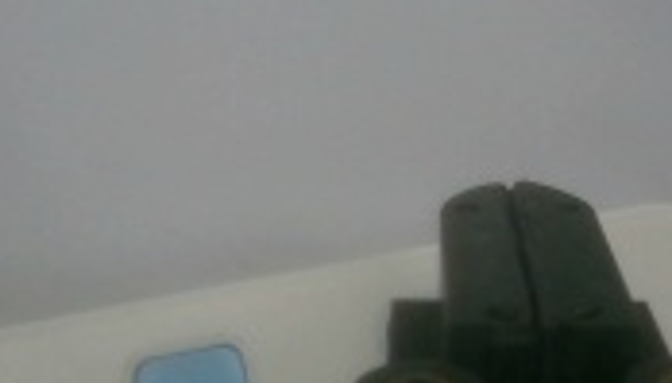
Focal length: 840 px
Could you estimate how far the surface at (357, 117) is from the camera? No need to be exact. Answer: I'd say 18 centimeters.
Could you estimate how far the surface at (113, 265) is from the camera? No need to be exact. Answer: I'd say 18 centimeters.
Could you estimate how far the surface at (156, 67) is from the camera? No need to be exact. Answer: I'd say 19 centimeters.
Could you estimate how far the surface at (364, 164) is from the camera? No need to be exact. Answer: I'd say 18 centimeters.
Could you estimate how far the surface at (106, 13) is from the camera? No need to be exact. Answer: I'd say 19 centimeters.
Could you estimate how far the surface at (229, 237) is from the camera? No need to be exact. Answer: I'd say 18 centimeters.
